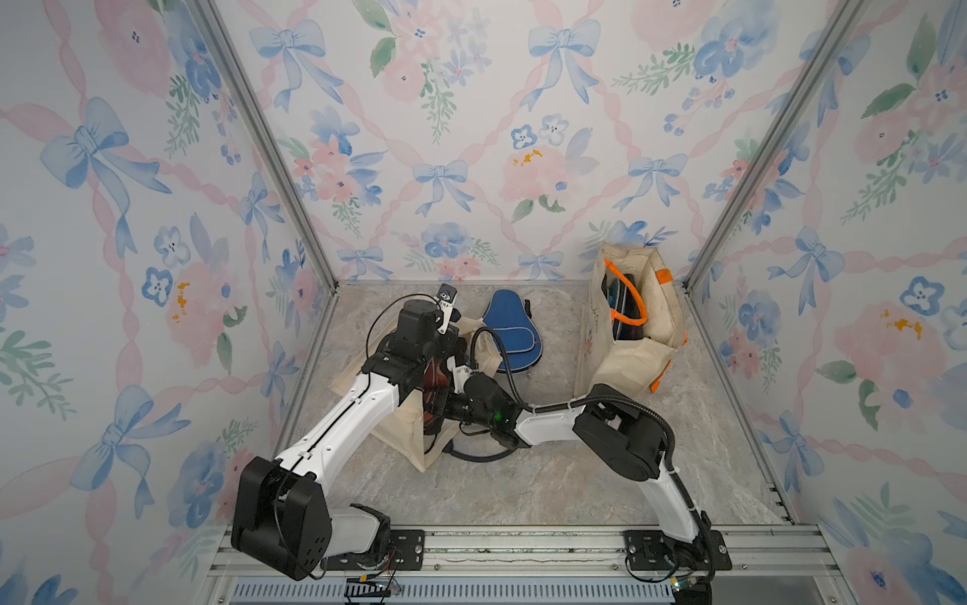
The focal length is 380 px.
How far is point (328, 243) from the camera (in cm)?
113.9
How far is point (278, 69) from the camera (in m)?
0.792
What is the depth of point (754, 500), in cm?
82.2
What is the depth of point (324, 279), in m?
1.214
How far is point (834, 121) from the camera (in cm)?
75.1
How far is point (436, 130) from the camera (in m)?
0.898
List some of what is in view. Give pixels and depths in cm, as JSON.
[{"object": "aluminium front rail frame", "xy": [444, 554], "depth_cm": 76.5}, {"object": "dark items in orange bag", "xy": [621, 300], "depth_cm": 93.2}]
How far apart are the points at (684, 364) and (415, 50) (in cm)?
100.1
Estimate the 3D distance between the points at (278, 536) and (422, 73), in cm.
86.7
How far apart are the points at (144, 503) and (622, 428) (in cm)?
75.4
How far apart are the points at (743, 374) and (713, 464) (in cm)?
29.1
